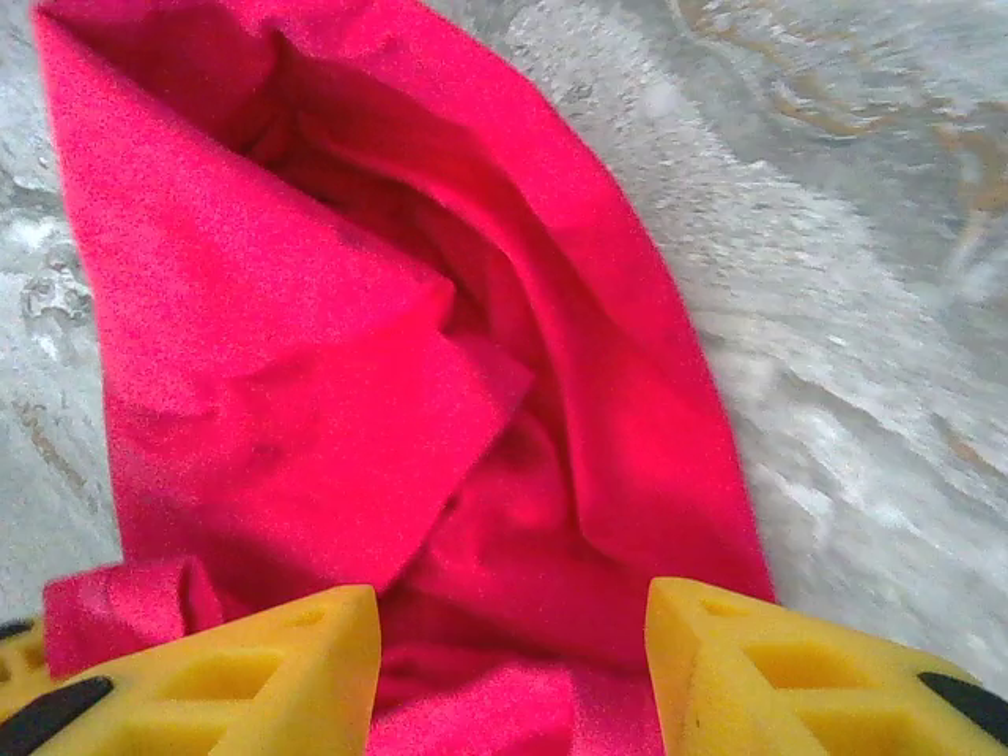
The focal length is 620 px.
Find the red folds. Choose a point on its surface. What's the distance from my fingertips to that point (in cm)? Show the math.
Where the fingertips would meet: pixel (513, 611), depth ~ 9.3 cm
Red folds: pixel (363, 361), depth ~ 17.8 cm
Ahead = object depth - fingertip depth = 17.8 - 9.3 = 8.5 cm
Right of the fingertips ~ -4.2 cm
Down from the fingertips ~ -4.0 cm
Distance = sqrt(ahead**2 + right**2 + down**2) = sqrt(8.5**2 + (-4.2)**2 + (-4.0)**2) = 10.3 cm
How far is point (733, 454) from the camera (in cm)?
17.7
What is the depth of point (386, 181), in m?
0.20
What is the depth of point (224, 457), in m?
0.19
